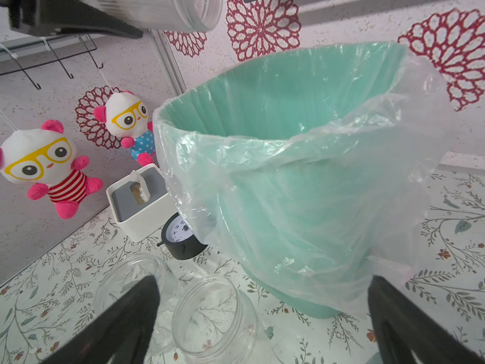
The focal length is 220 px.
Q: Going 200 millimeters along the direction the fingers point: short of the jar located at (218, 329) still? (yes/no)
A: no
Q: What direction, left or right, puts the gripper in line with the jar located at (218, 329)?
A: left
